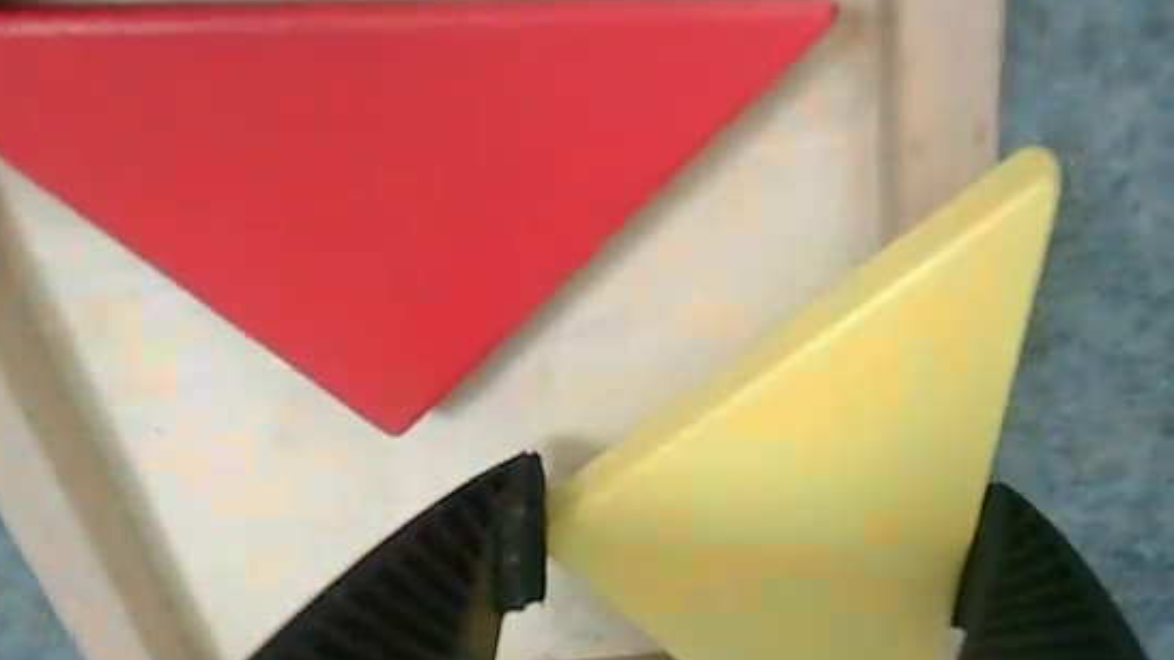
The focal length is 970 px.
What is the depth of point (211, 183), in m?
0.12
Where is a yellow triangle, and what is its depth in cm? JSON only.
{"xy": [818, 491], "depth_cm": 11.1}
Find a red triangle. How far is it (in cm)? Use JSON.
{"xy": [390, 168], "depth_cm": 11.5}
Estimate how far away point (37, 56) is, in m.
0.11
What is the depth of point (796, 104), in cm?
11.5
